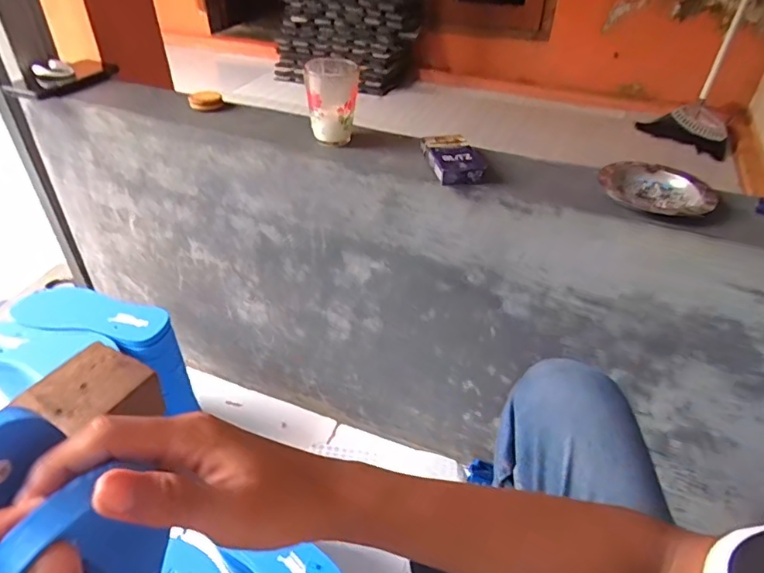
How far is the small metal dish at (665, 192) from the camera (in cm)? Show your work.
Edges: (598, 177), (718, 201)
Real span ≈ 13.5 cm
Apparent span = √((718 − 598)² + (201 − 177)²) = 122 px
Focal length ≈ 520 px
Distance from the camera = focal length × real span / apparent span = 520 × 13.5 / 122 = 57.5 cm
